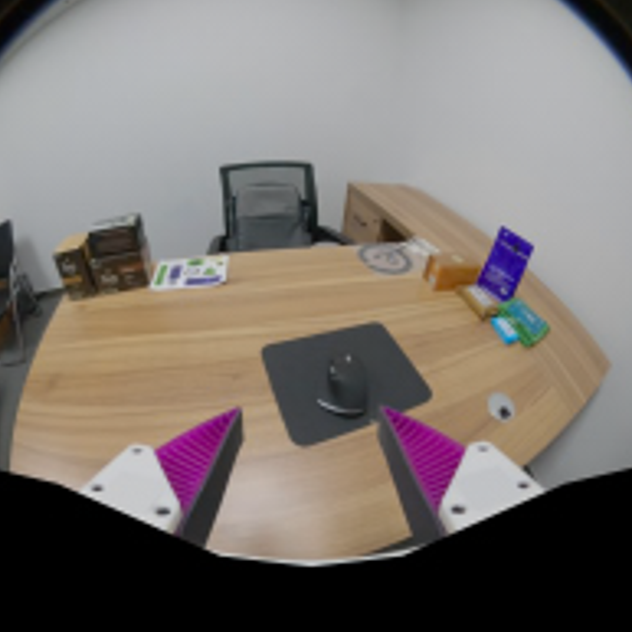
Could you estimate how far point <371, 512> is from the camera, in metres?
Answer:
0.306
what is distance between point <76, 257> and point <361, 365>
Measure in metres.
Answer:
0.670
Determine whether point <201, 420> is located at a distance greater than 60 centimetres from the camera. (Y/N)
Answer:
N
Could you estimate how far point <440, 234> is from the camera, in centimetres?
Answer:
104.2
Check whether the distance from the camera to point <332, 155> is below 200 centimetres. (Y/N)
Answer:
Y
